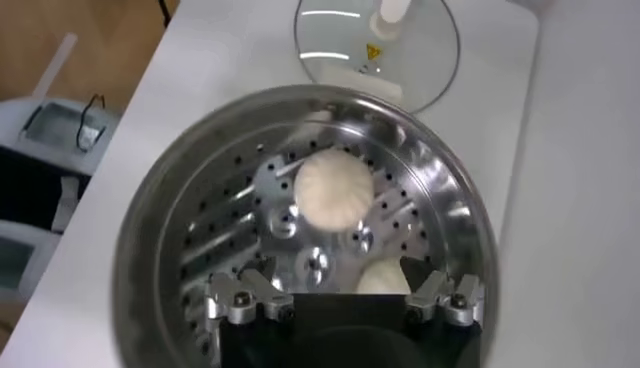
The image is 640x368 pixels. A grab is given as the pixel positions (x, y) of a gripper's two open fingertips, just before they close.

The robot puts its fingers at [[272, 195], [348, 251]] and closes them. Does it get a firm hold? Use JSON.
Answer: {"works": false, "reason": "slips"}

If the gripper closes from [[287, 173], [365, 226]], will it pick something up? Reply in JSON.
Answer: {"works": true}

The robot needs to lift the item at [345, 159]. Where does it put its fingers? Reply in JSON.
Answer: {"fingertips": [[298, 158], [365, 225]]}

